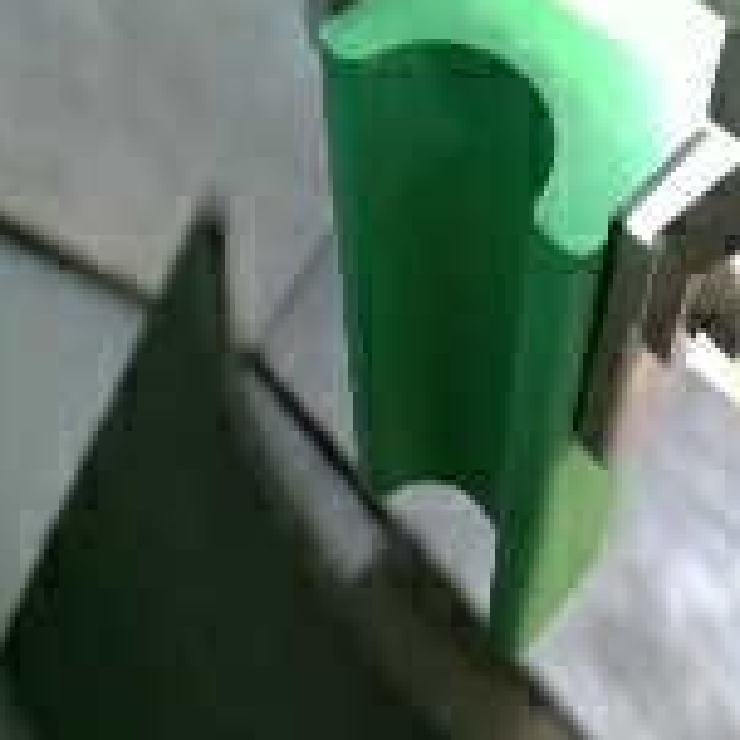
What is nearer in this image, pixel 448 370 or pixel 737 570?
pixel 448 370

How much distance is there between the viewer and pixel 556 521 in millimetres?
149

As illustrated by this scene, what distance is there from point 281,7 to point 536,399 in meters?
0.432

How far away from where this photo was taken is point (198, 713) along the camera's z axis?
0.118 metres

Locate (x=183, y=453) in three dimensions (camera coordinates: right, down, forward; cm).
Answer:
(-3.1, 1.1, 13.0)

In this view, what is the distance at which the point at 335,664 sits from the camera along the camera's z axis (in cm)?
10.5

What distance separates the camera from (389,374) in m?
0.178

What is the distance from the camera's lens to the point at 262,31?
1.610 feet

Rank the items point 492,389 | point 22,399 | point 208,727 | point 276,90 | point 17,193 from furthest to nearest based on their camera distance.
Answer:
point 276,90 → point 17,193 → point 22,399 → point 492,389 → point 208,727

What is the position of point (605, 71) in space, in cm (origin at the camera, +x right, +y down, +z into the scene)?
(3.8, -3.6, 12.4)

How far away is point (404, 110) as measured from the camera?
14.0 cm

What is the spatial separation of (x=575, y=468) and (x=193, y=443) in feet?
0.225

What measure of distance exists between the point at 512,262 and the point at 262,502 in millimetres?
64

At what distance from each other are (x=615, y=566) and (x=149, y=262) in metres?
0.251

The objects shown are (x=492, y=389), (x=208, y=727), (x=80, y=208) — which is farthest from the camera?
(x=80, y=208)

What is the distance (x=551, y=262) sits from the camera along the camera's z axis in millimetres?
109

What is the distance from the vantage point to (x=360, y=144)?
143 mm

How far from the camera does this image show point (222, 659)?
0.383 ft

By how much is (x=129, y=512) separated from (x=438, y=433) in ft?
0.268

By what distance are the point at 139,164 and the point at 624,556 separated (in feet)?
0.907

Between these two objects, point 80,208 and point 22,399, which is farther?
point 80,208

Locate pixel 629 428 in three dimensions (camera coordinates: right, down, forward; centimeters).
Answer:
(4.2, 0.7, 12.1)

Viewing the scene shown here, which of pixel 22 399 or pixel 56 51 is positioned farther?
pixel 56 51
